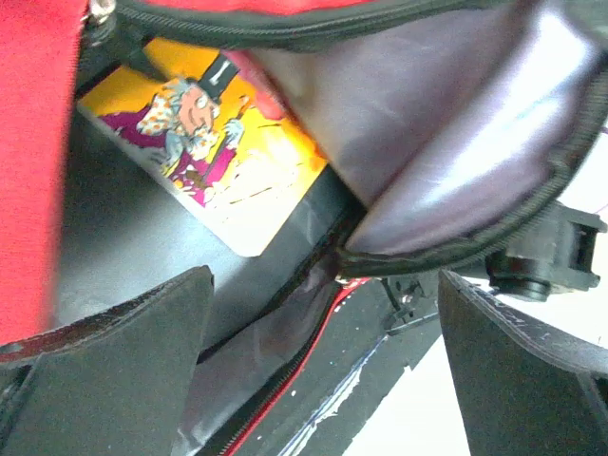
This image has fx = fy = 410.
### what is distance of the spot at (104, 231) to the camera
0.237 m

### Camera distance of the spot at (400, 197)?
0.200 m

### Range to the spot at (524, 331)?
0.084 m

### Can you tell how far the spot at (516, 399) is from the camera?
0.078 m

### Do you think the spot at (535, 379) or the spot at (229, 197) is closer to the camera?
The spot at (535, 379)

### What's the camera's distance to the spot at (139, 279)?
0.248 m

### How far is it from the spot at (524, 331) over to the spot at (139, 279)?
0.218 m

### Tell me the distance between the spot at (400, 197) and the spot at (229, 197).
0.120 m

